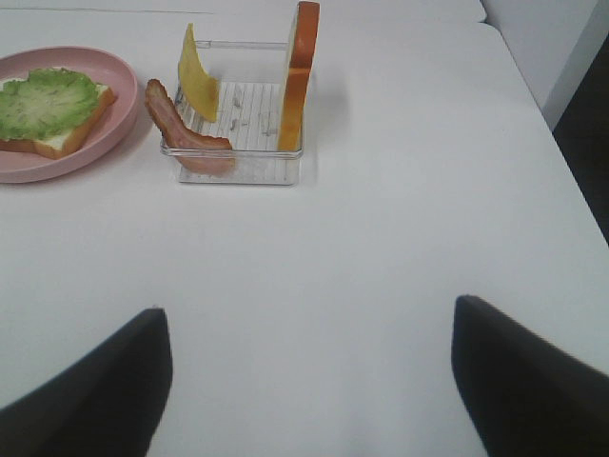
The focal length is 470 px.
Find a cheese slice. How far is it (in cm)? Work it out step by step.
Location: (303, 33)
Edges: (286, 74), (308, 78)
Size in pixels = sqrt((308 - 286)**2 + (78 - 74)**2) = 22 px
Real size ~ 2.0 cm
Distance from the camera = focal length * real size / size in pixels = 470 * 2.0 / 22 = 42.7 cm
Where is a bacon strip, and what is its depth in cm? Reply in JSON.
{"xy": [181, 137], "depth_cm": 45.2}
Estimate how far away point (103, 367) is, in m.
0.09
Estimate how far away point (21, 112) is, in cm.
49.1
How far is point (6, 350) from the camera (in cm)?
35.8
